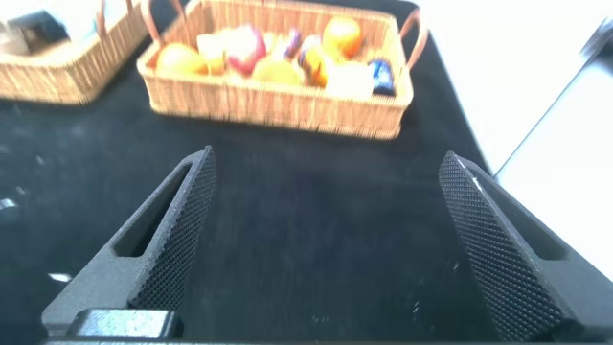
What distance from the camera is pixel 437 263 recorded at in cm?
33.2

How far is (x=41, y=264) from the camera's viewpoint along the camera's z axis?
310 millimetres

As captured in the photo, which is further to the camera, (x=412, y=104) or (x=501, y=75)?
(x=412, y=104)

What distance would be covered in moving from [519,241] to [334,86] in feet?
1.33

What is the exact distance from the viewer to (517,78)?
1.407ft

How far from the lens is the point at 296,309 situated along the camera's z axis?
293mm

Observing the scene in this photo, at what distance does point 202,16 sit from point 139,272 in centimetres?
66.5

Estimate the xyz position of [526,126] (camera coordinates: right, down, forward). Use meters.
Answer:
(0.292, -0.065, 0.405)

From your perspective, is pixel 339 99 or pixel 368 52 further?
pixel 368 52

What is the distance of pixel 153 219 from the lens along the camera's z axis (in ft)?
0.30

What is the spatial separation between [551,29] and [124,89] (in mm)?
628

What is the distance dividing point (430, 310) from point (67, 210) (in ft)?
1.34

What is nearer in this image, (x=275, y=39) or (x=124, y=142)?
(x=124, y=142)

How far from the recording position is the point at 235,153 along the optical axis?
0.43m

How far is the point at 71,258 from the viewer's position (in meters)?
0.32

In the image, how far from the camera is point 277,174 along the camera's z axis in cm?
41.2

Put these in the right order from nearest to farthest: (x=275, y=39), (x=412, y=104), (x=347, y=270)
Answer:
(x=347, y=270) < (x=412, y=104) < (x=275, y=39)

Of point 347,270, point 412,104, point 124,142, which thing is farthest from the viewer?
point 412,104

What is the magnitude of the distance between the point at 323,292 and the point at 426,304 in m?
0.10

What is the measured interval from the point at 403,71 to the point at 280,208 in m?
0.29

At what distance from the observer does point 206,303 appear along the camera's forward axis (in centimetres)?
29.3

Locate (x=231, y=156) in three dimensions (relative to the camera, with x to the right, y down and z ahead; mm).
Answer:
(-101, -27, 431)

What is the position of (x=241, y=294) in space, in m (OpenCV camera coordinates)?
(-0.060, 0.115, 0.300)
